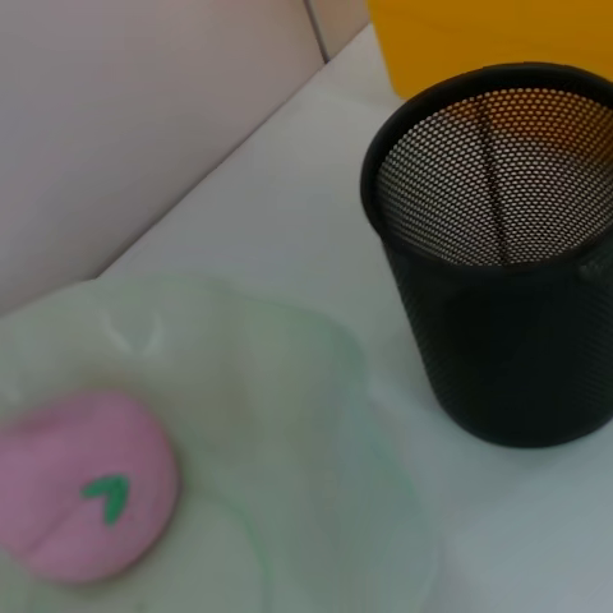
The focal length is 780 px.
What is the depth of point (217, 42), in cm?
37.6
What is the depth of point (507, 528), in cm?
26.6
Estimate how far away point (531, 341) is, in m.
0.230
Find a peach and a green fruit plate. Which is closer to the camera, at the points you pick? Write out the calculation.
Peach: at (75, 483), depth ≈ 25.8 cm
Green fruit plate: at (287, 420), depth ≈ 30.3 cm
Comparison: 25.8 < 30.3
Answer: peach
